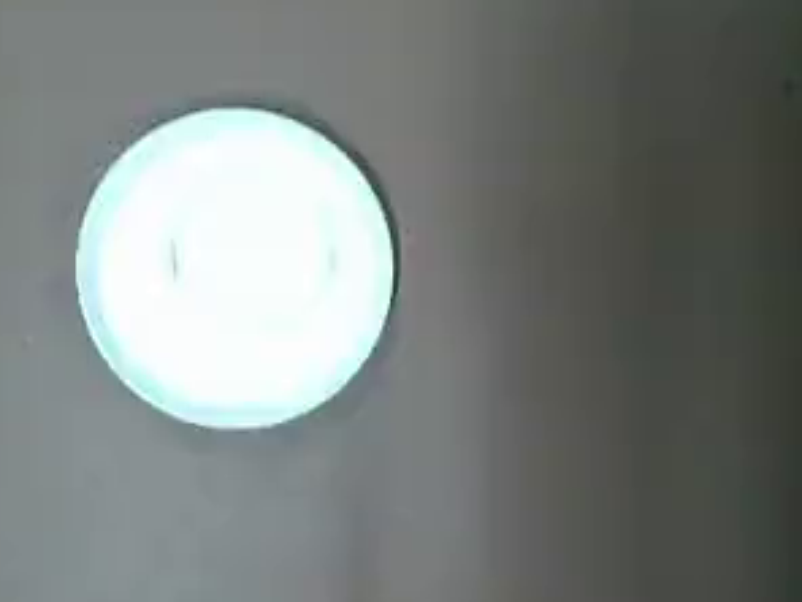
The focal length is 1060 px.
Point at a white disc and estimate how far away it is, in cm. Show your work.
Location: (234, 261)
Edge pixels: (235, 109), (235, 427)
Size in pixels = 427 - 109 = 318 px
Real size ≈ 18.7 cm
Depth = focal length · real size / size in pixels = 1060 · 18.7 / 318 = 62.3 cm
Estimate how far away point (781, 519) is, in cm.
63.6
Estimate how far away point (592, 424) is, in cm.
63.4
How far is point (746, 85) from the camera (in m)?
0.608
